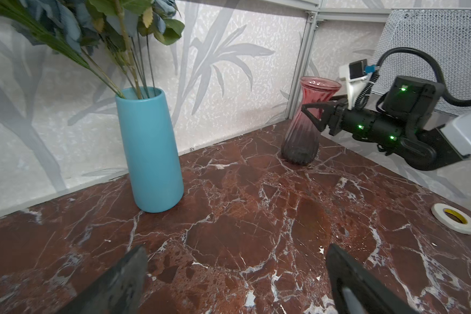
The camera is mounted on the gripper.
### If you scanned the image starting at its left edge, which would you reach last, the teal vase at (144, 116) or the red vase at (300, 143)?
the red vase

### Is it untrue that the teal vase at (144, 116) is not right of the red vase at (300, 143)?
no

